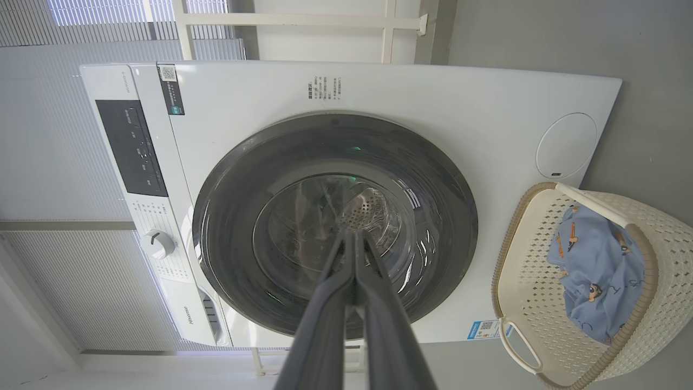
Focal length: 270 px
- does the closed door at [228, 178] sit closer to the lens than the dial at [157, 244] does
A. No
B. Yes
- B
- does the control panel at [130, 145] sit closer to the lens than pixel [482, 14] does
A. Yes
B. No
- A
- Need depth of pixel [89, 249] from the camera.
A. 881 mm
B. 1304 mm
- B
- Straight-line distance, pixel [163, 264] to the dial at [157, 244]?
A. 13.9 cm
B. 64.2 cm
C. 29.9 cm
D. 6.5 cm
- D
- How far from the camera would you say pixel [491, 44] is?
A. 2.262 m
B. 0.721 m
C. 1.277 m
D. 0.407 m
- B
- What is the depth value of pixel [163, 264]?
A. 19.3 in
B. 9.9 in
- A
